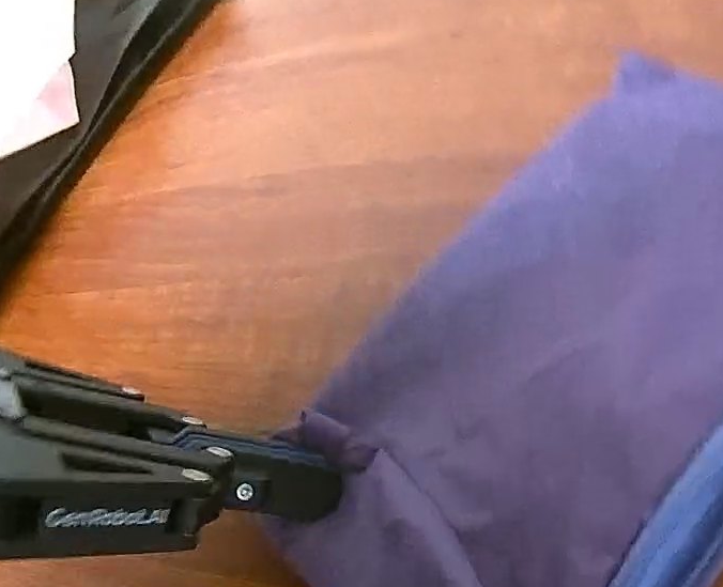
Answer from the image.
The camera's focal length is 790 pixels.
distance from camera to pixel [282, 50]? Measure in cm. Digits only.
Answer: 45.7
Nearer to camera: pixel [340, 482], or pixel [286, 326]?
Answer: pixel [340, 482]
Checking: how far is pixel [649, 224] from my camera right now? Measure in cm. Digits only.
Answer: 25.5
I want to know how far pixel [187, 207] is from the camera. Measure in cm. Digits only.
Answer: 39.5
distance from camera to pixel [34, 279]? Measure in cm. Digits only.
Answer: 42.2
